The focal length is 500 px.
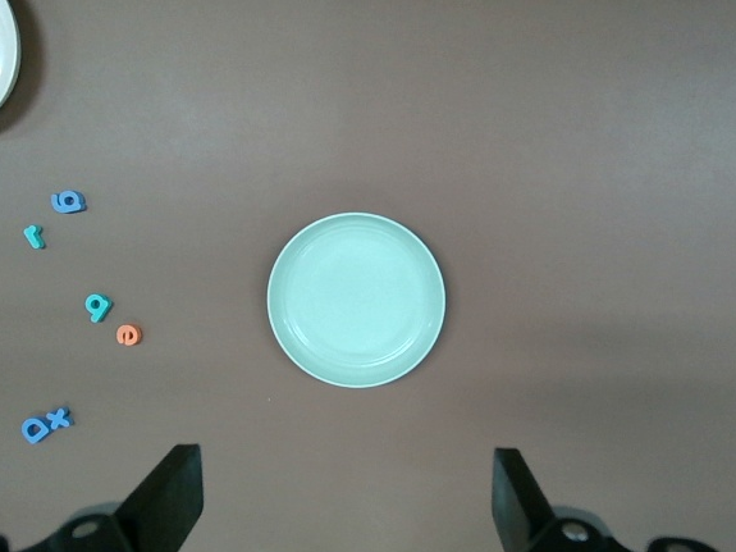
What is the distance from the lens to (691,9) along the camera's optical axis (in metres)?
0.507

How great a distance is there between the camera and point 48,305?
23.89 inches

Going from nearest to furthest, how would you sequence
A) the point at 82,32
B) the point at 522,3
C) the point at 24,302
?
the point at 522,3 → the point at 82,32 → the point at 24,302

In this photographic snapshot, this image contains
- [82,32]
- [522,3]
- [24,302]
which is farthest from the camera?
[24,302]

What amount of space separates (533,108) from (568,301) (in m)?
0.220

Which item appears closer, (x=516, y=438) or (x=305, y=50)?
(x=305, y=50)

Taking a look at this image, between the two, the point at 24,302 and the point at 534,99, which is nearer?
the point at 534,99

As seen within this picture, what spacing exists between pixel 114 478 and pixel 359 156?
1.664 ft

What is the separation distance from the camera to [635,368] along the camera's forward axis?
1.858ft

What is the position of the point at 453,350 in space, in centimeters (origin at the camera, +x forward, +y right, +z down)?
(57.9, 10.1, 8.7)

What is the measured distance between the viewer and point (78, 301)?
60.3 centimetres

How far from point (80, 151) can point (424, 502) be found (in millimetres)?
584

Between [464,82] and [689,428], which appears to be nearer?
[464,82]

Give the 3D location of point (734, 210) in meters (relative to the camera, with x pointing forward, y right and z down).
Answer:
(0.533, 0.407, -0.073)

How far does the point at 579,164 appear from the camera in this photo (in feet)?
1.764

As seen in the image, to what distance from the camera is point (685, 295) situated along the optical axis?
1.805 ft

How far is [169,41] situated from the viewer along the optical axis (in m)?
0.550

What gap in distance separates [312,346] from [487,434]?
235mm

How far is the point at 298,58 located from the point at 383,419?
42.5cm

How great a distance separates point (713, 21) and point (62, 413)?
0.869 metres

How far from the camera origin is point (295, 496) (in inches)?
24.46

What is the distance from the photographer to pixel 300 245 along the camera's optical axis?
55.7 cm

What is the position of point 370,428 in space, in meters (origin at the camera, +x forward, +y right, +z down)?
(0.601, 0.003, 0.185)
